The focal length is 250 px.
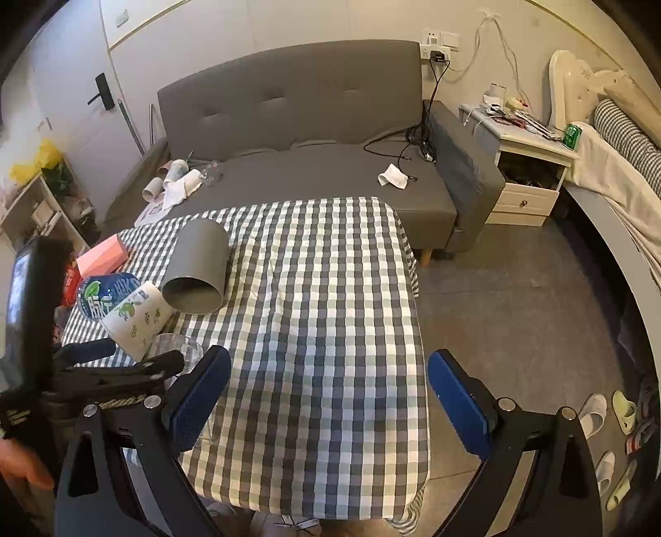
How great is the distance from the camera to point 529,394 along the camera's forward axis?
54.9cm

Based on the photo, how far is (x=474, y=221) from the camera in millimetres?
640

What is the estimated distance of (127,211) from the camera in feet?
2.490

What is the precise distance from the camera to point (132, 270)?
1.086ft

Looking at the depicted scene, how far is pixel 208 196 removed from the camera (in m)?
0.801

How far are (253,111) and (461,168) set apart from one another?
81.0cm

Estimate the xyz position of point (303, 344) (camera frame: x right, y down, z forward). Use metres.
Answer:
(-0.025, 0.064, 0.239)

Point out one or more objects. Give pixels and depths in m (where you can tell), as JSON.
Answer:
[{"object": "nightstand", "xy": [525, 165], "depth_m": 0.920}, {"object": "grey sofa", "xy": [310, 124], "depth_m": 0.879}, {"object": "glass cup", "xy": [178, 347]}]

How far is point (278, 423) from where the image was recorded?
0.631 feet

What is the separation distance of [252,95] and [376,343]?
3.400 feet

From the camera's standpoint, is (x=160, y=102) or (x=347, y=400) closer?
(x=347, y=400)

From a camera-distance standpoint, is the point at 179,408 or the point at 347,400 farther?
the point at 347,400

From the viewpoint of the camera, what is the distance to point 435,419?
0.578 metres

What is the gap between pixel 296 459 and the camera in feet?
0.565

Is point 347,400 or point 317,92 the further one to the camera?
point 317,92

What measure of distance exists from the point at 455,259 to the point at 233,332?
86.1 cm

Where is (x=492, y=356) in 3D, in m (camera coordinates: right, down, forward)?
(0.503, 0.244, 0.649)

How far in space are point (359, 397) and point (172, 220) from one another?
42.2cm
